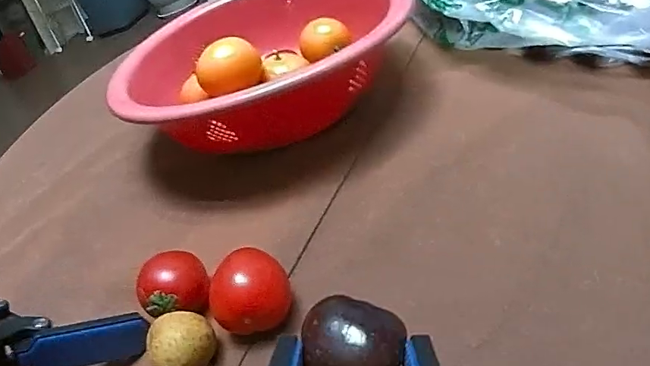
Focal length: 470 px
From the camera's view, would pushing the smooth tomato at (250,285) on its left side make it slide toward the dark fruit at (351,340)?
Yes.
In the camera's view, which way would the smooth tomato at (250,285) need to slide to line up with the dark fruit at (351,340): right or left?
Right.
Is the sign of range_to(the dark fruit at (351,340)) minus range_to(the smooth tomato at (250,285)) positive or negative?
Negative.
